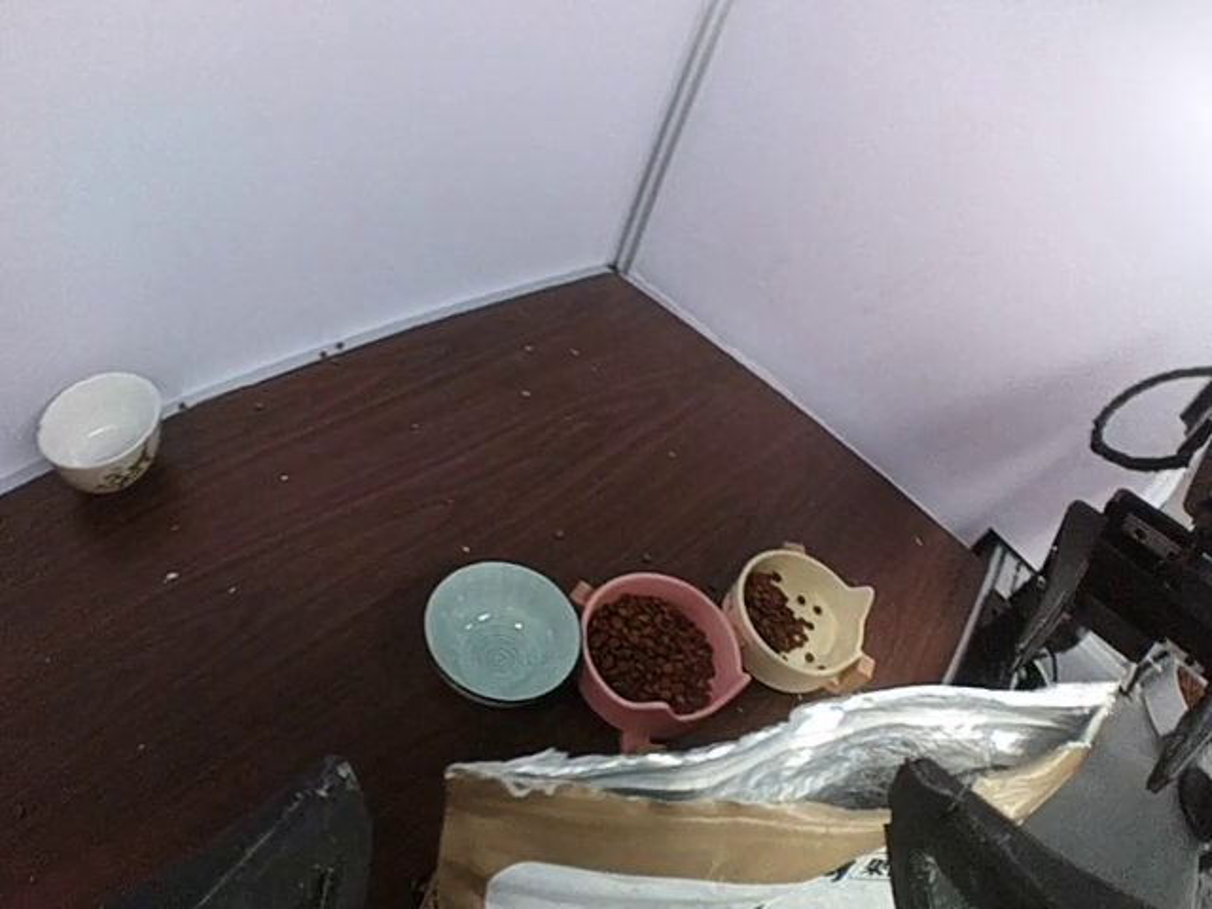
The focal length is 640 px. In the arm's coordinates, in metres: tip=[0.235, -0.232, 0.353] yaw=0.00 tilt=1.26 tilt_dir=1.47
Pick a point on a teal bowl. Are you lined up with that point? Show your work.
Teal bowl: at (500, 631)
Where the gripper would land, going straight down: (565, 861)
Error right in the image ≈ -0.006 m
Error up in the image ≈ 0.219 m
Image right, in the arm's axes = (cos(yaw), sin(yaw)) = (cos(0.00), sin(0.00)) = (1.000, 0.000)
Image up, in the arm's axes = (-sin(yaw), cos(yaw)) = (0.000, 1.000)
Move = error right * image right + error up * image up = -0.006 * (1.000, 0.000) + 0.219 * (0.000, 1.000) = (-0.006, 0.219) m
New position = tip + move = (0.235, -0.232) + (-0.006, 0.219) = (0.229, -0.013) m
Distance to move = sqrt((-0.006)^2 + 0.219^2) = 0.219 m
Lined up (within 0.02 m)? 0.219 >= 0.02, so no
